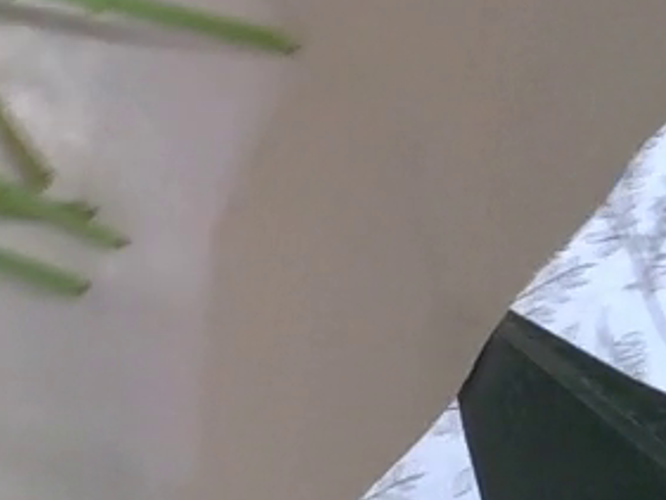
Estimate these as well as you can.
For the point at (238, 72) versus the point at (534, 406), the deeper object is the point at (238, 72).
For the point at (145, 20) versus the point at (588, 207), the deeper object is the point at (588, 207).
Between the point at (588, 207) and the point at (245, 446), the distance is 10.9 cm.
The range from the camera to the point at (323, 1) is 25.0 cm.
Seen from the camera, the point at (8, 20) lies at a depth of 23.0 cm.
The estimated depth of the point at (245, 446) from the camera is 26.4 cm.
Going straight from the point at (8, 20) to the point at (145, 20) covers 3.3 cm.
